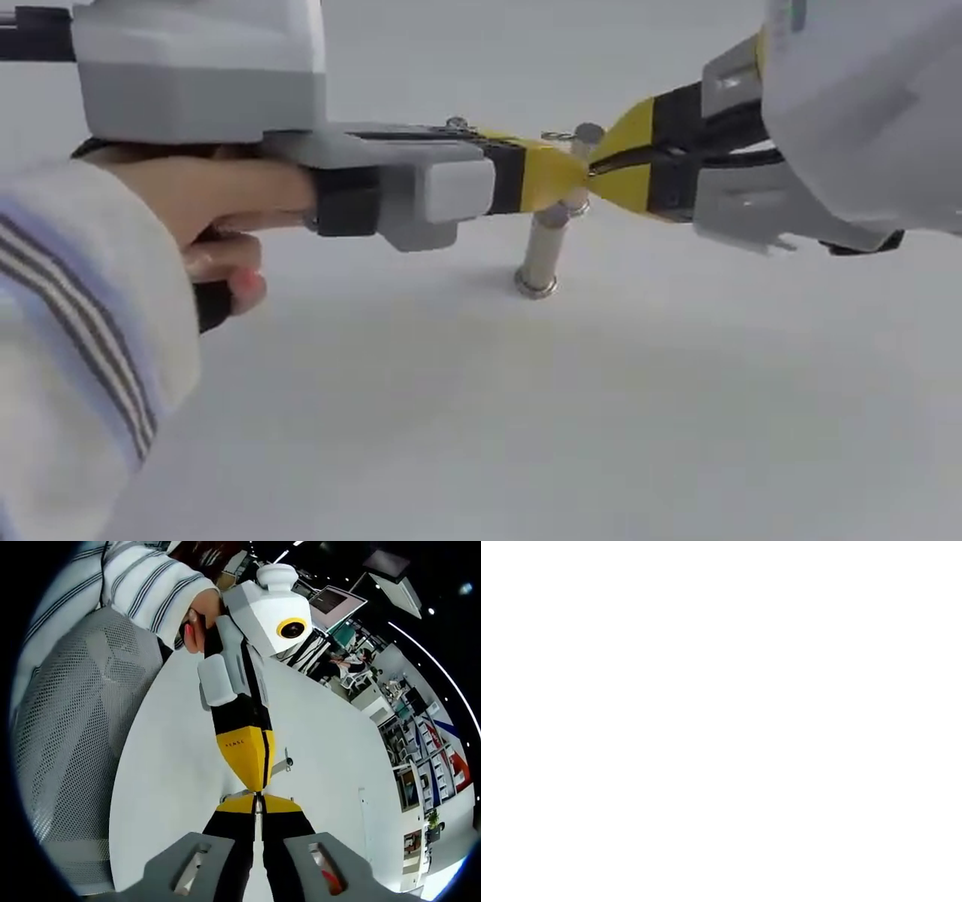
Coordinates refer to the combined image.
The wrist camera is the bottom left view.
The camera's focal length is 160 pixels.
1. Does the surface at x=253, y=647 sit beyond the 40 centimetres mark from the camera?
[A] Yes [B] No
B
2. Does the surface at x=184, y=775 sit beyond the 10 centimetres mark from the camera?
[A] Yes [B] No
A
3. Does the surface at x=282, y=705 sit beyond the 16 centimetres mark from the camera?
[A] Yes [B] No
A
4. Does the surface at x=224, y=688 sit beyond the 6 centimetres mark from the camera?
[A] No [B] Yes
B
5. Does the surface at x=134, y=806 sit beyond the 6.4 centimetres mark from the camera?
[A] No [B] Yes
B
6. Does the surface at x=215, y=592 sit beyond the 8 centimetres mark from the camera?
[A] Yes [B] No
A
